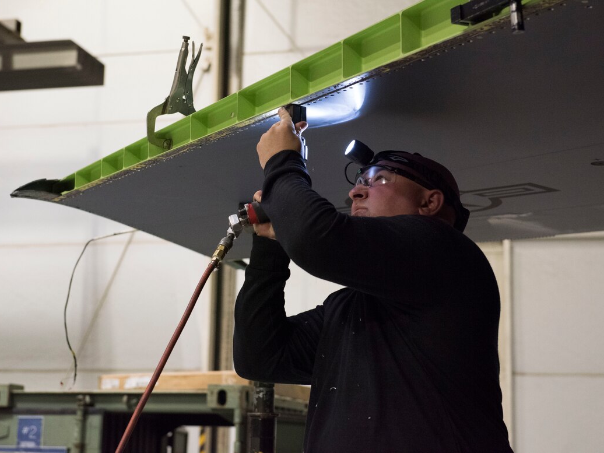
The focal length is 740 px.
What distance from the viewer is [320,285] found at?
7.32 m

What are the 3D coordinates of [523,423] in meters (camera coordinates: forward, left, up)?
(6.61, -1.98, -1.76)

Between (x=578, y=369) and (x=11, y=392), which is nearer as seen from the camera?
(x=11, y=392)

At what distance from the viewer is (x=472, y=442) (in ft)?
6.41

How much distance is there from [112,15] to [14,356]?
152 inches

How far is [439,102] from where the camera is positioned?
2.33 meters

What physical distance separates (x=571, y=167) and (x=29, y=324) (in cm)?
647

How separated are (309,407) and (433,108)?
102cm

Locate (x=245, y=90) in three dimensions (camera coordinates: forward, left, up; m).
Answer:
(2.50, 0.19, 0.46)

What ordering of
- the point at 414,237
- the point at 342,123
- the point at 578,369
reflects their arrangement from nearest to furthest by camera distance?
the point at 414,237 < the point at 342,123 < the point at 578,369

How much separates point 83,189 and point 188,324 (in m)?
4.47

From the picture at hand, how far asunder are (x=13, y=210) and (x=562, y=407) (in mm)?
5961

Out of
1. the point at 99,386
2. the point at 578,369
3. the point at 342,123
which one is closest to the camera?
the point at 342,123

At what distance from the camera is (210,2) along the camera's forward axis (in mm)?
7983

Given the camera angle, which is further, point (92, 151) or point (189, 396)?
point (92, 151)

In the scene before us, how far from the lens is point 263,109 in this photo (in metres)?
2.48

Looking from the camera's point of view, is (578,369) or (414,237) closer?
(414,237)

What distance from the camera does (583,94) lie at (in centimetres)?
221

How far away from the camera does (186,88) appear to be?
2990mm

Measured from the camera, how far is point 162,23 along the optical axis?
808 cm

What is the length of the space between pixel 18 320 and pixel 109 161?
5394 millimetres

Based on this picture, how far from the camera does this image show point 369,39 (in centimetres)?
215

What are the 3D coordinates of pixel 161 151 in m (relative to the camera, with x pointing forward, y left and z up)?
(2.88, 0.54, 0.29)
